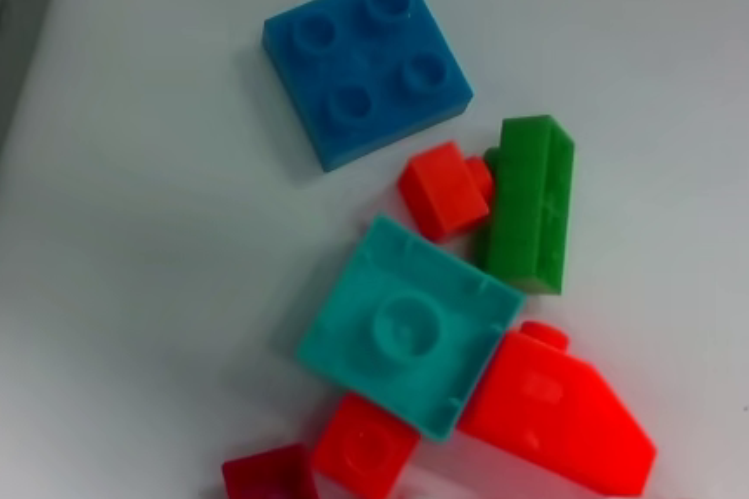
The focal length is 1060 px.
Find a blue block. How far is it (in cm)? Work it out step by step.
Location: (369, 72)
Endpoints: (292, 101), (438, 30)
Size in the image = √((438 - 292)² + (101 - 30)²) = 162 px
True size ≈ 3.1 cm
Depth = focal length · true size / size in the image = 1060 · 3.1 / 162 = 20.3 cm
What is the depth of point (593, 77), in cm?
21.3
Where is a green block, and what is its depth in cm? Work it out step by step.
Location: (532, 164)
Endpoints: (518, 288), (534, 117)
Size in the image = √((534 - 518)² + (288 - 117)²) = 172 px
True size ≈ 3.2 cm
Depth = focal length · true size / size in the image = 1060 · 3.2 / 172 = 19.7 cm
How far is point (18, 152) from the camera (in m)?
0.206
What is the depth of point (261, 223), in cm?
20.5
